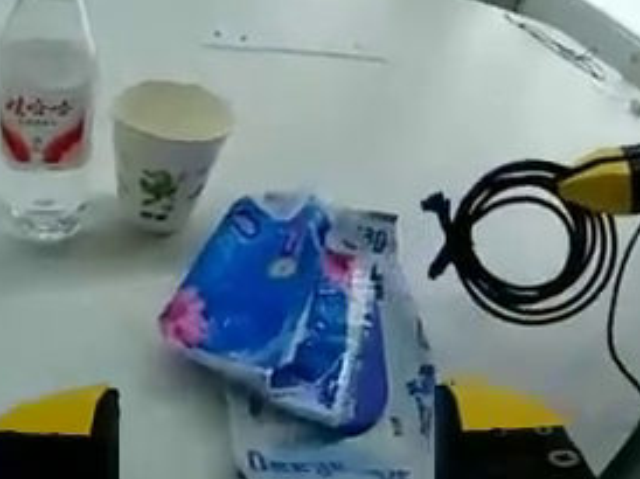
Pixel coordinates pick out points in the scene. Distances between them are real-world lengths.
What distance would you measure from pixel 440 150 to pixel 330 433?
0.374 meters

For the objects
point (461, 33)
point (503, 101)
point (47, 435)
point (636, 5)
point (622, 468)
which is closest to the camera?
point (47, 435)

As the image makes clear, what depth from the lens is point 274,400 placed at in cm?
21.8

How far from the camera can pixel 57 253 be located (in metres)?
0.266

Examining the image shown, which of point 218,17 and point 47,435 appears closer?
point 47,435

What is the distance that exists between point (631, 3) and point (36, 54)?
2816 millimetres

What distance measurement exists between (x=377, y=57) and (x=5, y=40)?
590 millimetres

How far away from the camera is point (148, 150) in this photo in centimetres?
25.6

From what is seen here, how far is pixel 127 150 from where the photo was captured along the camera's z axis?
0.260 m

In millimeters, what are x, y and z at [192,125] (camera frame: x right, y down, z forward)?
(-76, -68, 284)

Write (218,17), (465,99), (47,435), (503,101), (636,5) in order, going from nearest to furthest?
(47,435) → (218,17) → (465,99) → (503,101) → (636,5)

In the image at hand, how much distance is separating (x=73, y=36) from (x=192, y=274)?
138 millimetres

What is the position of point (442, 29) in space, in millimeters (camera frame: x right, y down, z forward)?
(279, -455, 995)

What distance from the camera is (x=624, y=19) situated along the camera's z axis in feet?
6.844

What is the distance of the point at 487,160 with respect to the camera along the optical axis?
1.848 feet

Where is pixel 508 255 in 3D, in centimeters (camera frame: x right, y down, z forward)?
(17.3, 1.8, 43.1)

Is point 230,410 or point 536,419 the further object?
point 230,410

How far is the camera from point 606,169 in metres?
0.247

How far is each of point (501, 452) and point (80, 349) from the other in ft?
0.706

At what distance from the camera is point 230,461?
8.71 inches

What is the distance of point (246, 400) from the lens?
23.0 cm

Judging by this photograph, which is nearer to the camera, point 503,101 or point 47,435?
point 47,435

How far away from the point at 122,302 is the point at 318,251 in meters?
0.118
